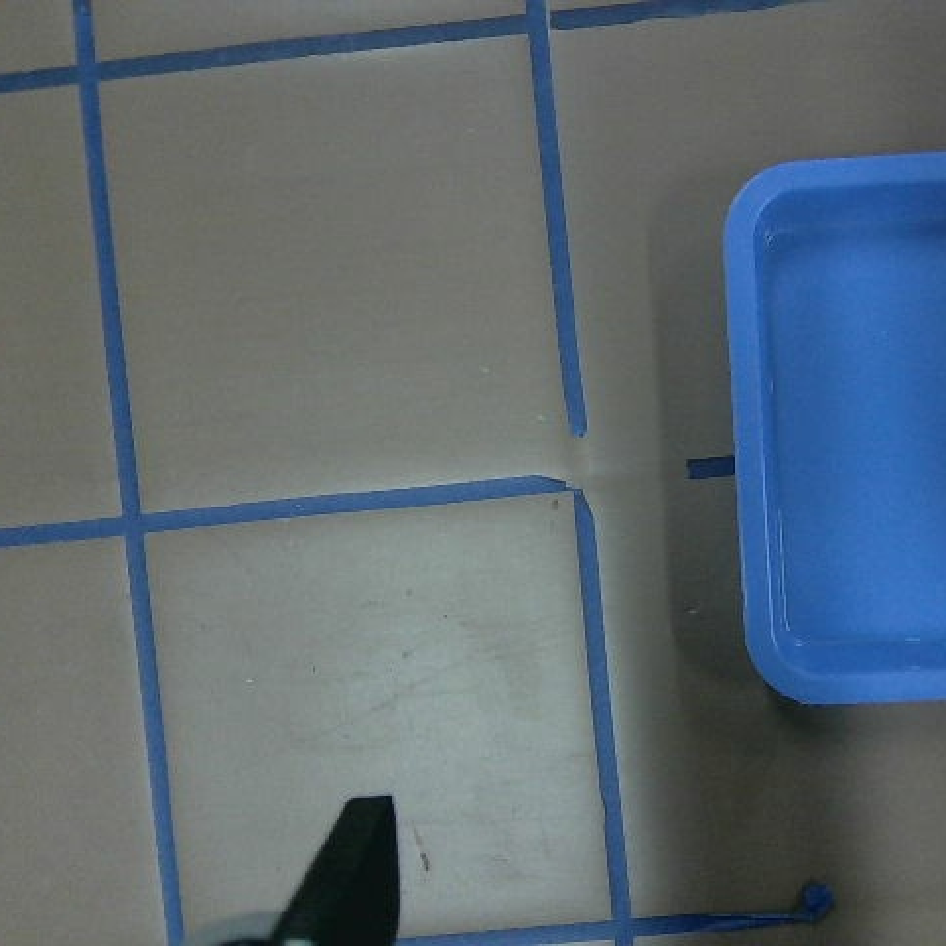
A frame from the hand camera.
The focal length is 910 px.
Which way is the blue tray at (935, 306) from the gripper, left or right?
right
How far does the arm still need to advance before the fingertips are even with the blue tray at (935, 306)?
32.8 cm
